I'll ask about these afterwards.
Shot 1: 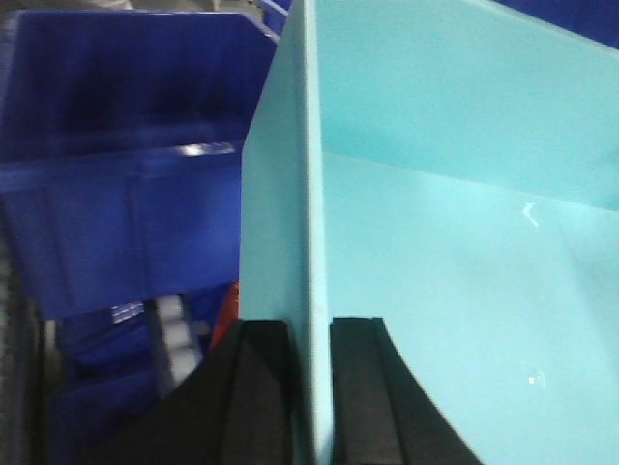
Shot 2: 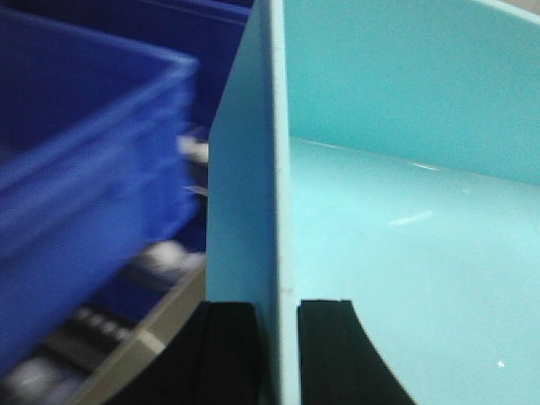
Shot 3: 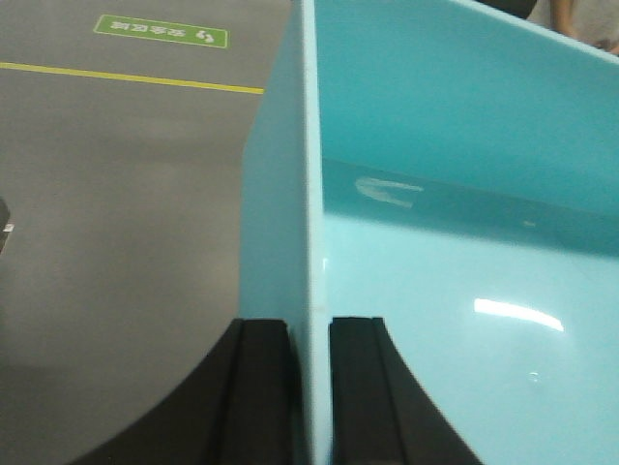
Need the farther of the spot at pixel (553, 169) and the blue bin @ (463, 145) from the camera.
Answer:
spot at pixel (553, 169)
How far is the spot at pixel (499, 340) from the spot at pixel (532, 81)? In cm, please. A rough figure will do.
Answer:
13
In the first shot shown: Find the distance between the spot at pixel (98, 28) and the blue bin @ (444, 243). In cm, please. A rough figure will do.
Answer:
65
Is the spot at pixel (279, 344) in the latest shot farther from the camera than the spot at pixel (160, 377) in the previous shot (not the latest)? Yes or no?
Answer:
yes
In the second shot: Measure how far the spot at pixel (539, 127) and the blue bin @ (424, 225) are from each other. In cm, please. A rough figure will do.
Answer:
9
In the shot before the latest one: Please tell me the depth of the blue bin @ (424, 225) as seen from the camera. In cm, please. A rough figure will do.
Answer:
25
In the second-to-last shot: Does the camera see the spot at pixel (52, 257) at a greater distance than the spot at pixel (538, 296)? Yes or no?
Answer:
yes
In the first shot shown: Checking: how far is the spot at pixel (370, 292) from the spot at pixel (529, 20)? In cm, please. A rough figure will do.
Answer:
15
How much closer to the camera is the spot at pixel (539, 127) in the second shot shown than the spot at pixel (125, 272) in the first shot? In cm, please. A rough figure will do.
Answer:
19
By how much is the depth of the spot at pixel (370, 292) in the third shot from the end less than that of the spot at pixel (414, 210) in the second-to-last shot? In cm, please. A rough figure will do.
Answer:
4
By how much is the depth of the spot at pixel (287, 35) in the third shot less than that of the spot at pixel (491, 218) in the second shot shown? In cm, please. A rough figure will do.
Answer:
8
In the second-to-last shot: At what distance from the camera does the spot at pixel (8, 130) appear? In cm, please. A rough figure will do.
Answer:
57
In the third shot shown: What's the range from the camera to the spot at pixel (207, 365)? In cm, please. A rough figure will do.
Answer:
9
